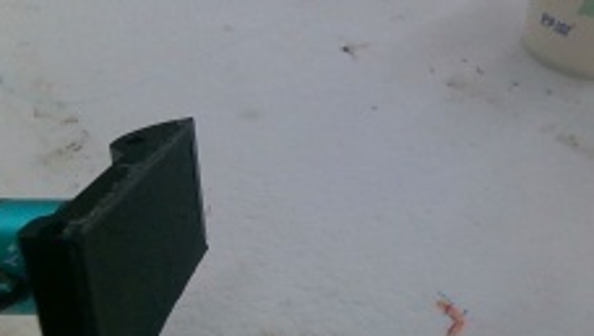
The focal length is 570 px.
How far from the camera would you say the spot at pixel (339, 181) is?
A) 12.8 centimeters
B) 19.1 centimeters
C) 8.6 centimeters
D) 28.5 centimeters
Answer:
B
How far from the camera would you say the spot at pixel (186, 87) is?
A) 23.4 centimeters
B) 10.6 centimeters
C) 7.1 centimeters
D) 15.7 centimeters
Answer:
A
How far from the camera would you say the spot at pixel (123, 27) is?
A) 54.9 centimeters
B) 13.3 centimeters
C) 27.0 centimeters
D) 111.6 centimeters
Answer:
C
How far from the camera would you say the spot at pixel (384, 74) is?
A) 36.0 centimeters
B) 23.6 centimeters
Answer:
B
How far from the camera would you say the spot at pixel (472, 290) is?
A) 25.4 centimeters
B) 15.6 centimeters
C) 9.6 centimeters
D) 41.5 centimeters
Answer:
B
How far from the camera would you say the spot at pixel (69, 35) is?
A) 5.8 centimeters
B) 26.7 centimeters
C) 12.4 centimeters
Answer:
B
